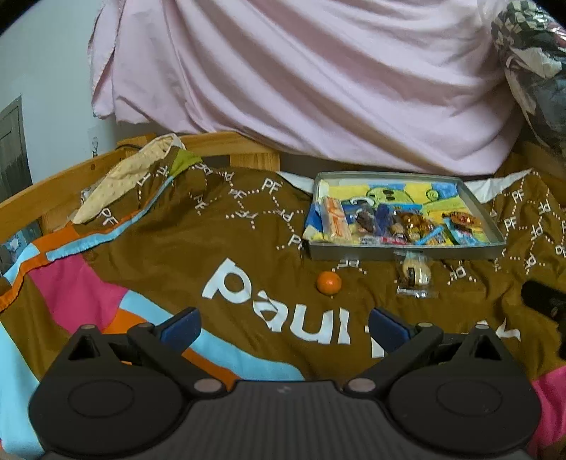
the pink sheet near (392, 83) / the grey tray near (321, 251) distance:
17 inches
